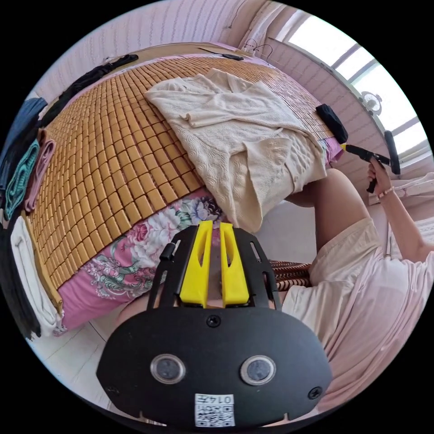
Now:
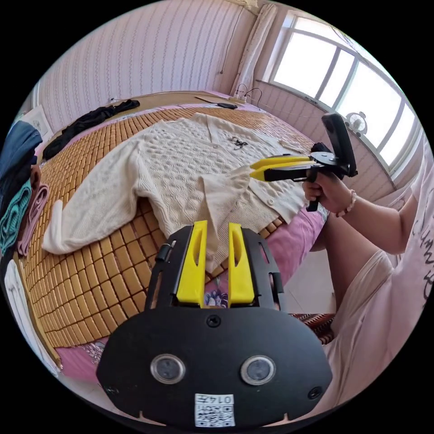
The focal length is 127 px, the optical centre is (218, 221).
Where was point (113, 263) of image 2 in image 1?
[120, 178]
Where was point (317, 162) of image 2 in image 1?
moved
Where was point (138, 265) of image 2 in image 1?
[142, 176]
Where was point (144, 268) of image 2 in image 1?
[147, 178]
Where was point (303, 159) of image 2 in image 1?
moved
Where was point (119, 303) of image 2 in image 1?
[122, 209]
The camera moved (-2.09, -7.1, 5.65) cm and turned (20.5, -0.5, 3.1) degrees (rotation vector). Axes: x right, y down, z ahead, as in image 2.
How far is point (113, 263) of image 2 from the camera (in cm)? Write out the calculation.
In image 1: (120, 178)
Lens distortion: too large to triangulate
Depth by eye ≈ 16.5 cm
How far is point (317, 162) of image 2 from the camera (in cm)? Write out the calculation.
In image 1: it moved, so can't triangulate
Depth by eye ≈ 16.6 cm
